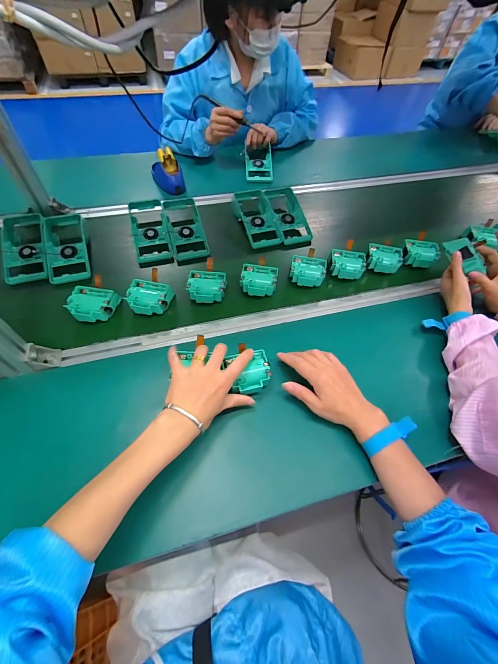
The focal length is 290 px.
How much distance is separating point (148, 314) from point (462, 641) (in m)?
0.58

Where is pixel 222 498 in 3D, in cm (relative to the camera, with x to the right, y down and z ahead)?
(-3.8, 23.4, 41.4)

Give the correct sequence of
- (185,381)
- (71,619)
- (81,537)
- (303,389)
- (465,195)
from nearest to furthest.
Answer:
1. (71,619)
2. (81,537)
3. (185,381)
4. (303,389)
5. (465,195)

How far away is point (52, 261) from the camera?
64.0 cm

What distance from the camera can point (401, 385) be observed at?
53.2 centimetres

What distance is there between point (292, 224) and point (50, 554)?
2.441 feet

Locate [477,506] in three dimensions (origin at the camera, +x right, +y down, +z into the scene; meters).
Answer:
(0.383, 0.293, 0.492)

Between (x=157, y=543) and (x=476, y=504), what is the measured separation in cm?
51.6

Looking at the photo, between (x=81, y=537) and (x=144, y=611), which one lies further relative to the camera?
(x=144, y=611)

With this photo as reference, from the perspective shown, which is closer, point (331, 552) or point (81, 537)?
point (81, 537)

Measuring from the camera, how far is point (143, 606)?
41.8 cm

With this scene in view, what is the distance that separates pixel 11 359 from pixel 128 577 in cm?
39.3

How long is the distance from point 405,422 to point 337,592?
0.90 metres

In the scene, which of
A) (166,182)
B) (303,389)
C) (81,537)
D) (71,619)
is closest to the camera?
(71,619)

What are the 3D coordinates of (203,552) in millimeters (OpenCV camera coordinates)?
(-76, 369, 491)

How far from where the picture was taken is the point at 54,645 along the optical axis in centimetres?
23.4

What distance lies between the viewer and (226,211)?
0.80 m

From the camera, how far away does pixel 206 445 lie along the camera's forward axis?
0.45m

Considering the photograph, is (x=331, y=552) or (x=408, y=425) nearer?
(x=408, y=425)

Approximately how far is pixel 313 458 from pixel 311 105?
3.800ft

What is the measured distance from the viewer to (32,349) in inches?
19.17

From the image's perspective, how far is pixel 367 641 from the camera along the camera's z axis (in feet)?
2.89

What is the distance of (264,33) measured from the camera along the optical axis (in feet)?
2.75
